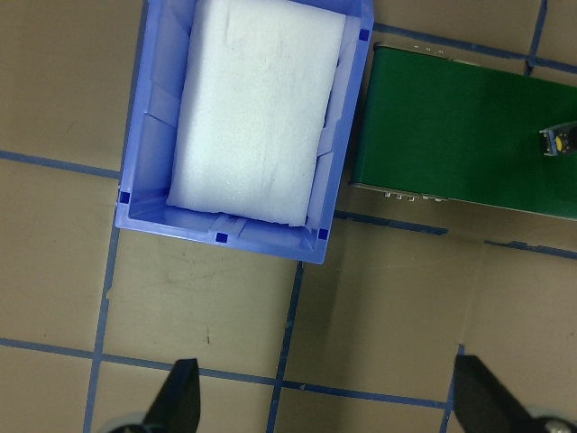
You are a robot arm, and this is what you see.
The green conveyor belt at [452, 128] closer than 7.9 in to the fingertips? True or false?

False

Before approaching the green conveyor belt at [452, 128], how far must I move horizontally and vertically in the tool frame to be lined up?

Right 6.5 in, then up 4.8 in

